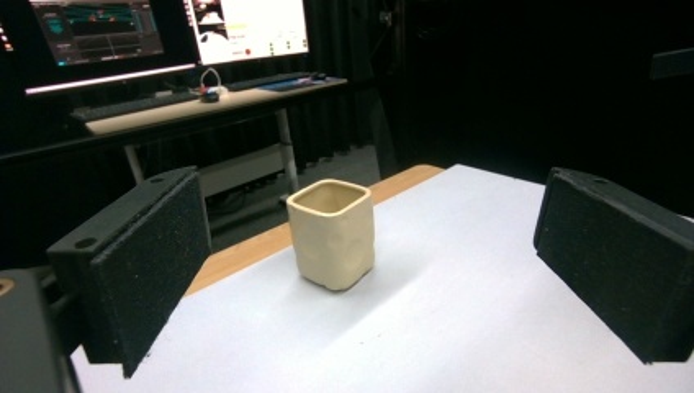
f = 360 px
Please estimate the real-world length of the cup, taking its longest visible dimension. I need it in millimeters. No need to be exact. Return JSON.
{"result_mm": 137}
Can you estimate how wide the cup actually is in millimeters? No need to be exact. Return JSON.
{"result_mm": 97}
